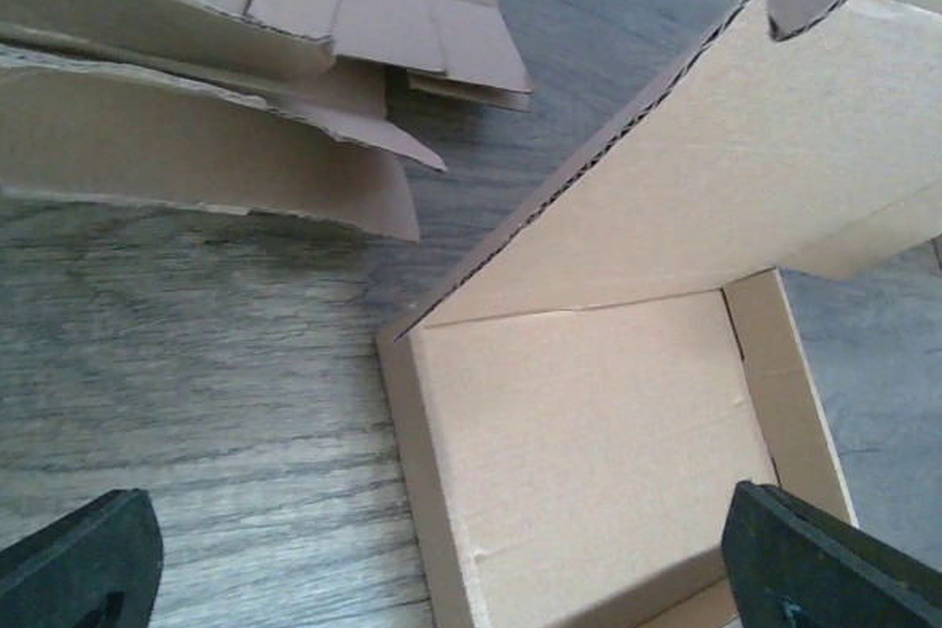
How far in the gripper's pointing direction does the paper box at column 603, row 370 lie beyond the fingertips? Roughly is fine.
160 mm
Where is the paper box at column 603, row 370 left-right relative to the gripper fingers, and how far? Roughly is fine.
right: 70 mm
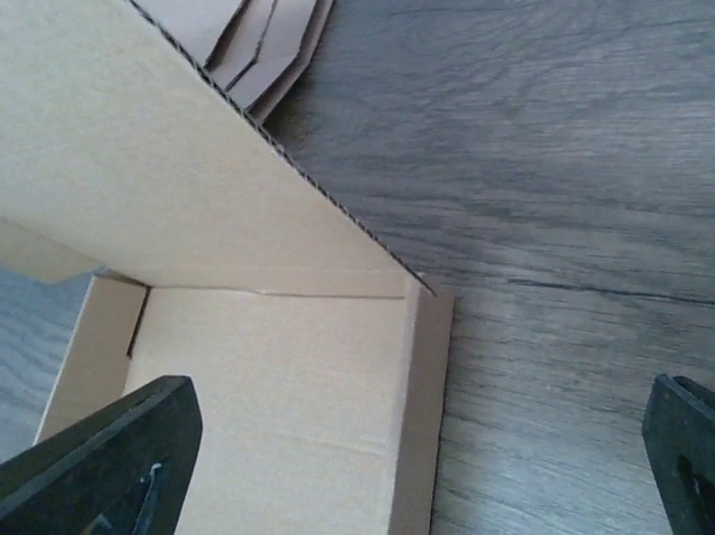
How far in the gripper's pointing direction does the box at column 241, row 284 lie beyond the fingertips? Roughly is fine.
140 mm
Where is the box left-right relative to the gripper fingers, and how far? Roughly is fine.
left: 88 mm
